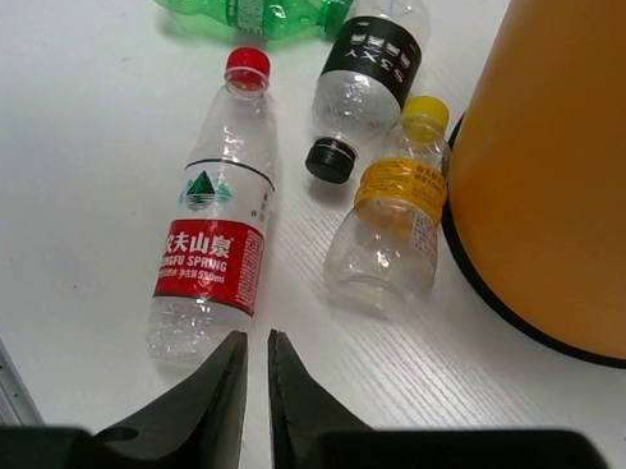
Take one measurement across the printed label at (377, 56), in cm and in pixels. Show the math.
Real size ≈ 5.9 cm
Edge pixels: (336, 38), (416, 73)
Size in the image = √((416 - 336)² + (73 - 38)²) = 87 px
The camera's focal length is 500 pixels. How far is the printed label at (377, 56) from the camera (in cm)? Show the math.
Depth = focal length × real size / size in the image = 500 × 5.9 / 87 = 33.9 cm
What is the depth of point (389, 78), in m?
0.324
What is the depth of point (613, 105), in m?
0.157
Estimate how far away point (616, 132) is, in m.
0.161
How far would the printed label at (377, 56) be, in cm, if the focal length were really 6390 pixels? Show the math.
Depth = focal length × real size / size in the image = 6390 × 5.9 / 87 = 433.3 cm
